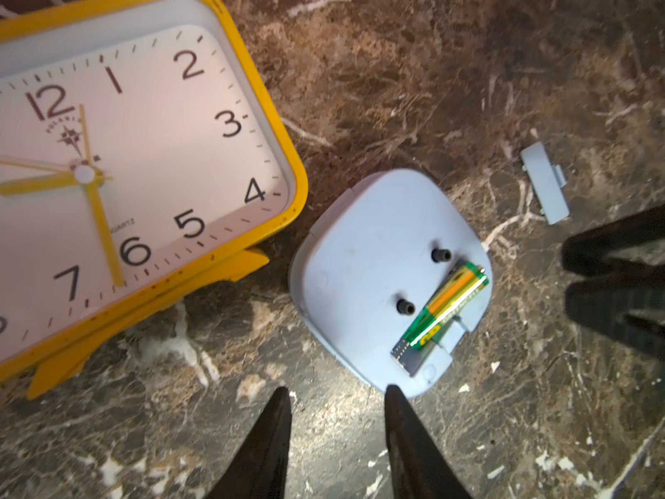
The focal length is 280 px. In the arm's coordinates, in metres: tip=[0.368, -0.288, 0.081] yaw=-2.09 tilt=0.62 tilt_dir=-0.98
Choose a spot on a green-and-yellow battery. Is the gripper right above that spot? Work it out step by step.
Green-and-yellow battery: at (468, 279)
Where the gripper would land: (301, 348)
Gap right in the picture ≈ 0.074 m
Gap up in the picture ≈ 0.036 m
Picture right, in the arm's axes = (cos(yaw), sin(yaw)) = (cos(-2.09), sin(-2.09)) = (-0.496, -0.868)
Picture up, in the arm's axes = (-sin(yaw), cos(yaw)) = (0.868, -0.496)
Move = gap right × picture right + gap up × picture up = 0.074 × (-0.496, -0.868) + 0.036 × (0.868, -0.496) = (-0.005, -0.082) m
New position = tip + move = (0.368, -0.288) + (-0.005, -0.082) = (0.363, -0.370) m
Length of the move = √((-0.005)² + (-0.082)²) = 0.082 m
Lined up (within 0.02 m)? 0.082 ≥ 0.02, so no
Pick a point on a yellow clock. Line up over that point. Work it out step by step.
Yellow clock: at (124, 169)
Where the gripper would land: (301, 348)
Gap right in the picture ≈ -0.076 m
Gap up in the picture ≈ 0.079 m
Picture right, in the arm's axes = (cos(yaw), sin(yaw)) = (cos(-2.09), sin(-2.09)) = (-0.496, -0.868)
Picture up, in the arm's axes = (-sin(yaw), cos(yaw)) = (0.868, -0.496)
Move = gap right × picture right + gap up × picture up = -0.076 × (-0.496, -0.868) + 0.079 × (0.868, -0.496) = (0.106, 0.027) m
New position = tip + move = (0.368, -0.288) + (0.106, 0.027) = (0.474, -0.261) m
Length of the move = √(0.106² + 0.027²) = 0.109 m
Lined up already (within 0.02 m)? 0.109 ≥ 0.02, so no
